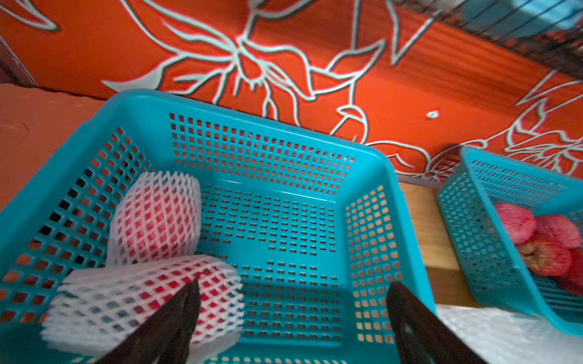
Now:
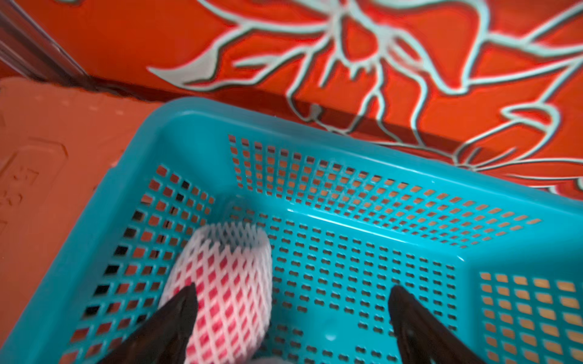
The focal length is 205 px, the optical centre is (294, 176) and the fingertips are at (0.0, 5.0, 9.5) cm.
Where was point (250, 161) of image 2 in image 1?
[185, 135]
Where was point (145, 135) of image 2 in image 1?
[111, 106]
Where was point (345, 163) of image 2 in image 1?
[254, 131]
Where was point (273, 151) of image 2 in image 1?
[200, 124]
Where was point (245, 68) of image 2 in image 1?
[182, 82]
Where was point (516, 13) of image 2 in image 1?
[316, 57]
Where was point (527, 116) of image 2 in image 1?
[350, 113]
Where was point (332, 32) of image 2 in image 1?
[235, 62]
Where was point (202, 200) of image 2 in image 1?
[147, 167]
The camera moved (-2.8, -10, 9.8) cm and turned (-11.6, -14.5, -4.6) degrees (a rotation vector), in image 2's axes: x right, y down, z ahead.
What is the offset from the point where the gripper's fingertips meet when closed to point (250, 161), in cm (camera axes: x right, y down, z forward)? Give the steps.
Match in image 1: (185, 135)
Lens distortion: small
With the camera's turn undone = (185, 135) rotated by (11.6, 14.5, 4.6) degrees = (245, 89)
Parallax in y = 89 - 161 = -72 px
Pixels from centre = 89 - 176 = -87 px
Depth = (focal length * move down - pixels from centre * move ahead) / parallax = (205 * (-10) - (-87) * 9.8) / (-72) = (-2050 - (-852.6)) / (-72) = -1197.4 / (-72) = 16.6 cm
Right of the camera ~ -3.7 cm
Down from the camera ~ -1.1 cm
From the fingertips = (right, down, depth) - fingertips = (-3.7, -1.1, 16.6) - (0.0, 5.0, 9.5) = (-3.7, -6.1, 7.1) cm
Between the fingers? no
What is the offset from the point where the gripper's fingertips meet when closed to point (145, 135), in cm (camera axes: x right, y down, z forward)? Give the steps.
Match in image 1: (111, 106)
Lens distortion: small, but non-square pixels can throw off triangulation
Estimated depth ~ 13.2 cm
Right of the camera ~ -9.7 cm
Down from the camera ~ -2.4 cm
From the fingertips = (right, down, depth) - fingertips = (-9.7, -2.4, 13.2) - (0.0, 5.0, 9.5) = (-9.7, -7.4, 3.7) cm
Between the fingers? no
